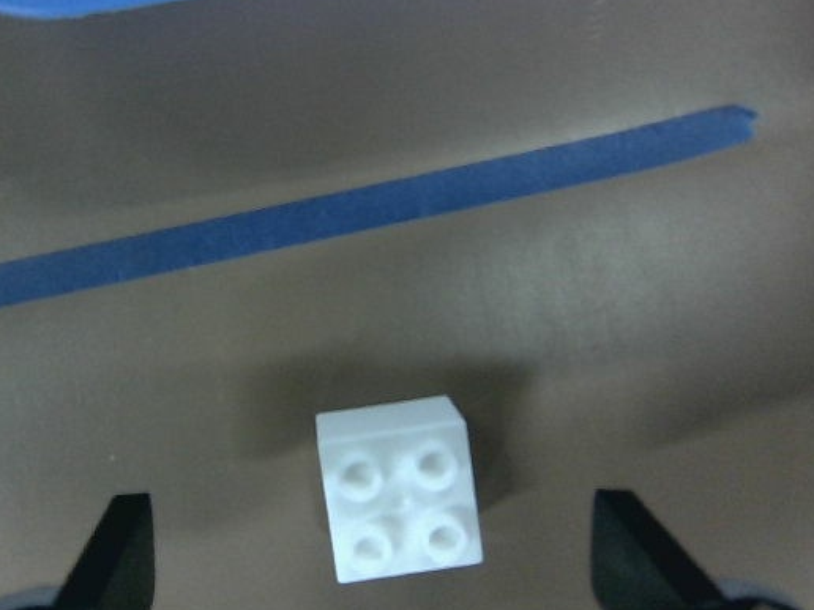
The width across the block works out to 0.032 metres.
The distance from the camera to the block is 0.156 metres.
